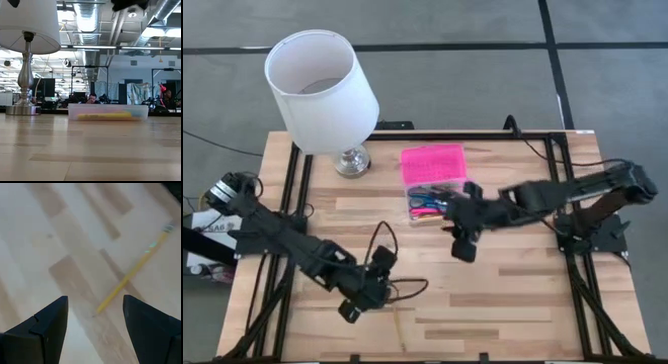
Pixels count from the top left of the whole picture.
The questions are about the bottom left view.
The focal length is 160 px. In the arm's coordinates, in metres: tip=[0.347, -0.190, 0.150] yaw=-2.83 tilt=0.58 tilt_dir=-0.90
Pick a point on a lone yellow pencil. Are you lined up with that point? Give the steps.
Lone yellow pencil: at (133, 273)
Spot straight below the gripper: (110, 305)
Error right in the image ≈ 0.037 m
Error up in the image ≈ 0.047 m
Image right, in the arm's axes = (cos(yaw), sin(yaw)) = (cos(-2.83), sin(-2.83)) = (-0.952, -0.307)
Image up, in the arm's axes = (-sin(yaw), cos(yaw)) = (0.307, -0.952)
Move = error right × image right + error up × image up = 0.037 × (-0.952, -0.307) + 0.047 × (0.307, -0.952) = (-0.021, -0.056) m
Target = tip + move = (0.347, -0.190) + (-0.021, -0.056) = (0.326, -0.246) m
Length of the move = √((-0.021)² + (-0.056)²) = 0.060 m
Lined up (within 0.02 m)? 0.060 ≥ 0.02, so no
